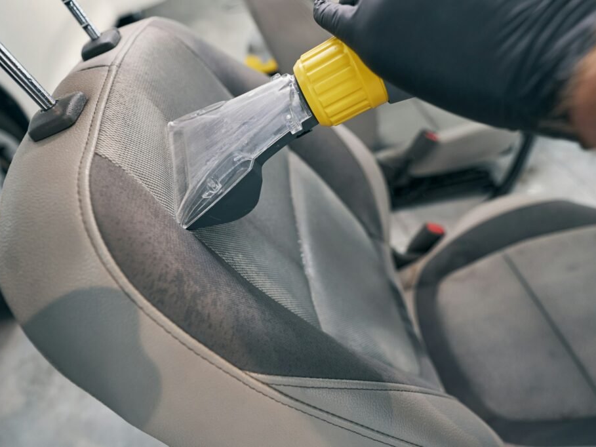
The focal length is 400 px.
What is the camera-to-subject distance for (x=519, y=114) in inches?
12.4

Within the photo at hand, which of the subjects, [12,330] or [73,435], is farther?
[12,330]

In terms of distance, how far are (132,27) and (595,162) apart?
1.73 meters

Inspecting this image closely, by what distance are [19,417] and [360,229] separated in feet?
3.45

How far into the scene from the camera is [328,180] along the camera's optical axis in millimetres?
770

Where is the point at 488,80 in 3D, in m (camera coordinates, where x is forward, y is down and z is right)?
(0.32, -0.11, 0.15)

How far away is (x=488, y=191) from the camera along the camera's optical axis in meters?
1.54

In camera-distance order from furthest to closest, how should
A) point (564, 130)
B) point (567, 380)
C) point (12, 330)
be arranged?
point (12, 330)
point (567, 380)
point (564, 130)

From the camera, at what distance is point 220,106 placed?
1.53 feet

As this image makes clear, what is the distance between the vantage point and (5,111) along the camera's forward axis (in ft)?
3.83

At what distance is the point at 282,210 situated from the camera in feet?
1.90

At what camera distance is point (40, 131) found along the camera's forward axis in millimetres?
380

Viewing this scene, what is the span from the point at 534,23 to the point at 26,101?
132cm

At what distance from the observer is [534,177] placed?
62.2 inches

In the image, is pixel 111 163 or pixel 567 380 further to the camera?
pixel 567 380

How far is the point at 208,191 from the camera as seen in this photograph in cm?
41

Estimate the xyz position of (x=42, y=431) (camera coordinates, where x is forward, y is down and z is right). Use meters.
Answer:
(1.05, 0.55, -0.67)

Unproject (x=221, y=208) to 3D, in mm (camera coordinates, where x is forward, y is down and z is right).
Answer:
(412, -16, -79)

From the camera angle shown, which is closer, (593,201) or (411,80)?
(411,80)

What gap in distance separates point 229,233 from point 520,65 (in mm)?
312

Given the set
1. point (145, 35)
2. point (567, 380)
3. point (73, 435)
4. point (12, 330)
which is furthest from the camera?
point (12, 330)

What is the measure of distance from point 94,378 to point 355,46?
14.7 inches

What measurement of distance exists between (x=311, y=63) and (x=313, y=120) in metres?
0.05
